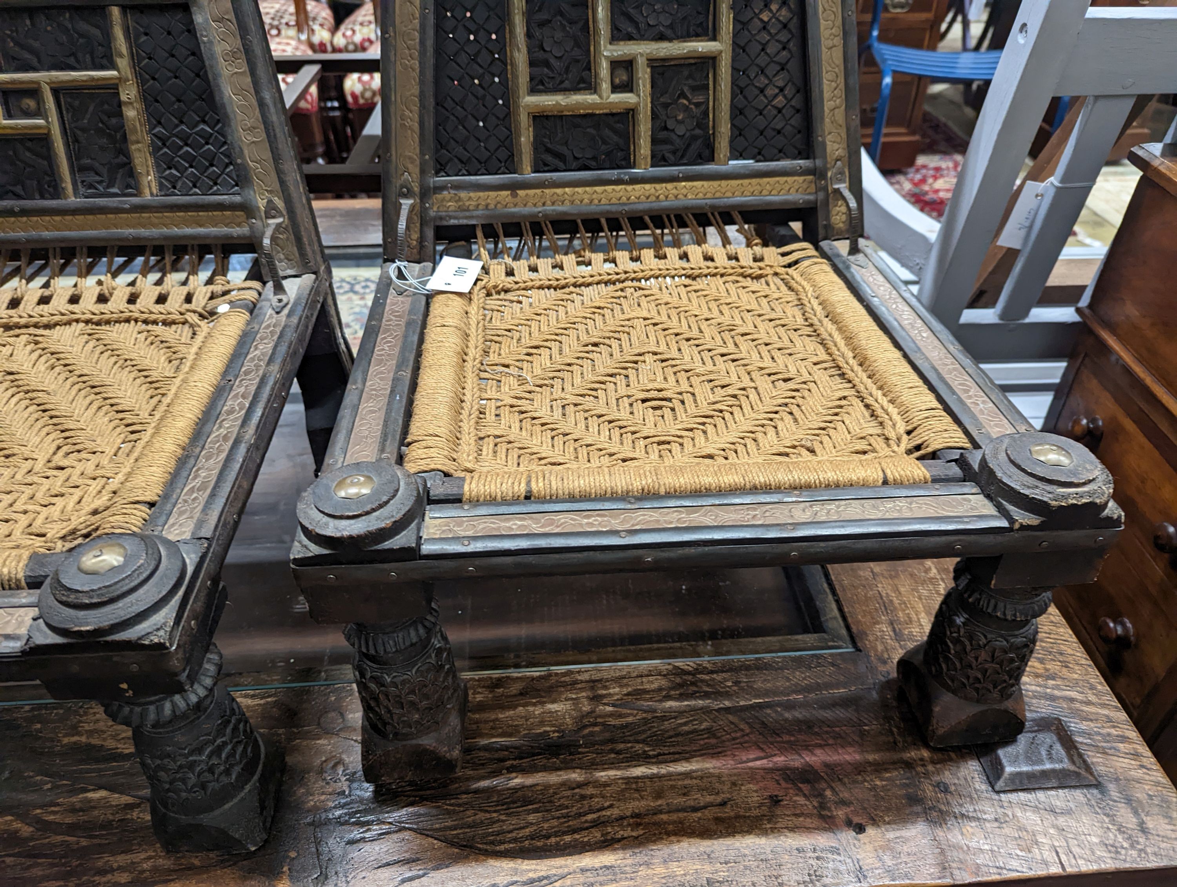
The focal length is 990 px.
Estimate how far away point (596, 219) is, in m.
0.893
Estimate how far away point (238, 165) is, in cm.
81.7
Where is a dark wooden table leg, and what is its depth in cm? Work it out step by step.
Location: (1006, 589)
Edge pixels: (938, 747), (1070, 441)
Size in the image = √((1070 - 938)² + (747 - 441)²) = 333 px
True size ≈ 21.7 cm
Depth = focal length × true size / size in the image = 990 × 21.7 / 333 = 64.5 cm
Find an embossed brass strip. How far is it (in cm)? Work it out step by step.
Location: (710, 517)
Edge pixels: (423, 531), (992, 508)
Size in the image = √((992 - 423)² + (531 - 508)²) = 569 px
True size ≈ 34.7 cm
Depth = focal length × true size / size in the image = 990 × 34.7 / 569 = 60.4 cm
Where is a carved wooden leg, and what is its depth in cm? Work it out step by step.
Location: (203, 765)
Edge pixels: (172, 696), (238, 852)
Size in the image = √((238 - 172)² + (852 - 696)²) = 169 px
True size ≈ 10.6 cm
Depth = focal length × true size / size in the image = 990 × 10.6 / 169 = 62.1 cm
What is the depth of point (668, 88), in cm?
85.8
